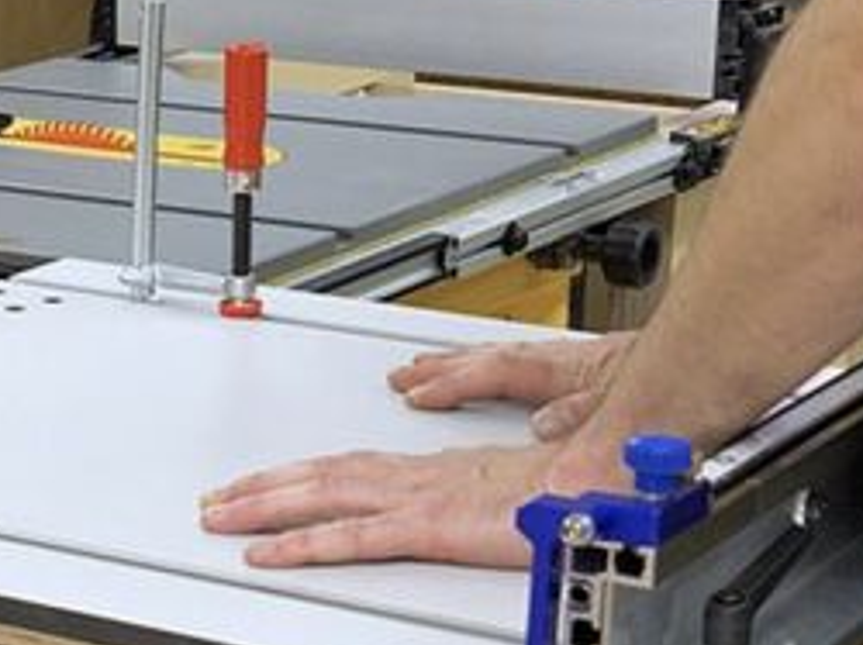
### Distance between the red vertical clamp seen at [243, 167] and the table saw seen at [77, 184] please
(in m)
0.48

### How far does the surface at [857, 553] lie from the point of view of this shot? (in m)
1.92

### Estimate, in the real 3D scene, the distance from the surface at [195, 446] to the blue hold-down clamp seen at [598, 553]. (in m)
0.40

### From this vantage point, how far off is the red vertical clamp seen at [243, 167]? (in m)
2.32

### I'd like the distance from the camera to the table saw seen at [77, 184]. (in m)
2.78

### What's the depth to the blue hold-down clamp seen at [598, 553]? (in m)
1.68

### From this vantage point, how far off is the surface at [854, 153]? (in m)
1.72

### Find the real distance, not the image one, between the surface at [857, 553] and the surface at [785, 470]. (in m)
0.11

